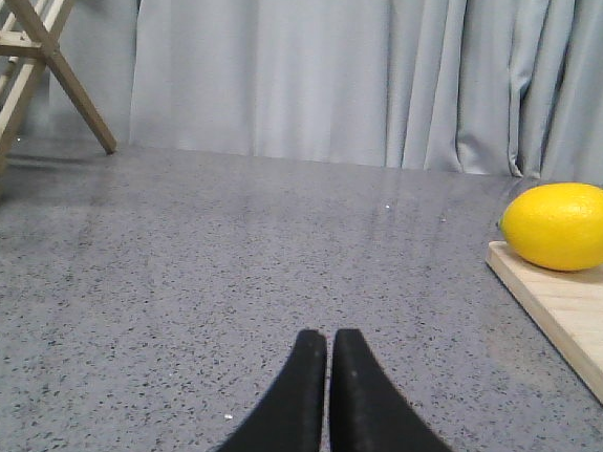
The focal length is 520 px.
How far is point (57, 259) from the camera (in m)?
0.385
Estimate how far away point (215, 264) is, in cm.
40.1
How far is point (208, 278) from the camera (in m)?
0.377
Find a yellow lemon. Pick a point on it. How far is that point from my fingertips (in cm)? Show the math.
Where the fingertips would meet: at (329, 365), depth ~ 11.6 cm
Yellow lemon: at (566, 227), depth ~ 36.7 cm
Forward = object depth - fingertip depth = 36.7 - 11.6 = 25.1 cm
Right of the fingertips ~ 16.7 cm
Down from the fingertips ~ -2.7 cm
Total distance = sqrt(forward**2 + right**2 + down**2) = sqrt(25.1**2 + 16.7**2 + (-2.7)**2) = 30.3 cm
